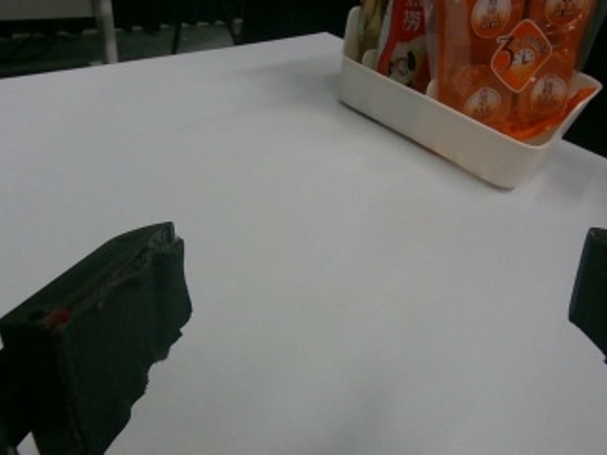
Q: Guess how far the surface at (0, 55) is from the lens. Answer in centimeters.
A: 174.8cm or so.
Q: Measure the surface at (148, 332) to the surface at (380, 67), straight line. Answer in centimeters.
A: 38.3cm or so.
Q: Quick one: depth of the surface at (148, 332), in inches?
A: It's 3.1in away.
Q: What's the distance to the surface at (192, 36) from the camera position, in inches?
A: Looks like 89.7in.
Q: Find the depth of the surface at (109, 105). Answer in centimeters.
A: Its depth is about 35.8cm.
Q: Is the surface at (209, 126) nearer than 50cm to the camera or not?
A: yes
